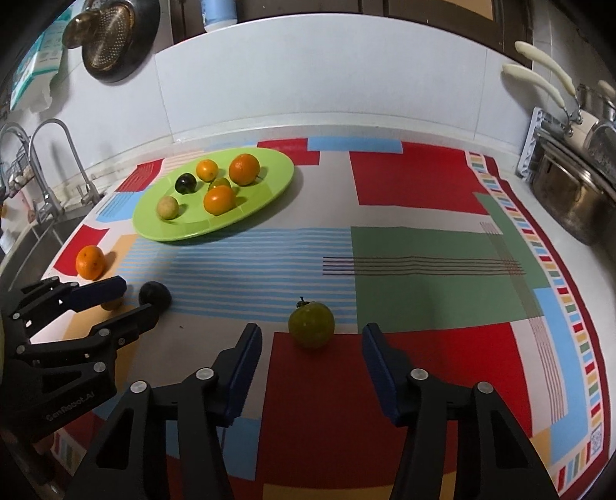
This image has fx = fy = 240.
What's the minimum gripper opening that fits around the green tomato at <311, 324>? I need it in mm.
I'd put it at 27 mm.
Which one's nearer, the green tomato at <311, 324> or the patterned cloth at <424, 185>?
The green tomato.
